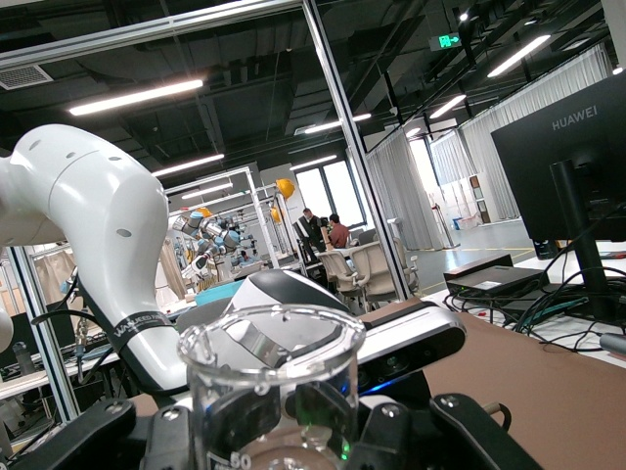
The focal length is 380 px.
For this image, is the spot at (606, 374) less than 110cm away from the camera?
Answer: Yes
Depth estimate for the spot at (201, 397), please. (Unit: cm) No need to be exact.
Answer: 10cm
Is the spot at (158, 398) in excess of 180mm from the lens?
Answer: Yes
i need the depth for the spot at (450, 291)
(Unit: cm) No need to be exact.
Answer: 124cm
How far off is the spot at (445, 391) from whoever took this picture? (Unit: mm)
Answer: 658mm
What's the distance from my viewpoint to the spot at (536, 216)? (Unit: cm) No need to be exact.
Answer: 97cm
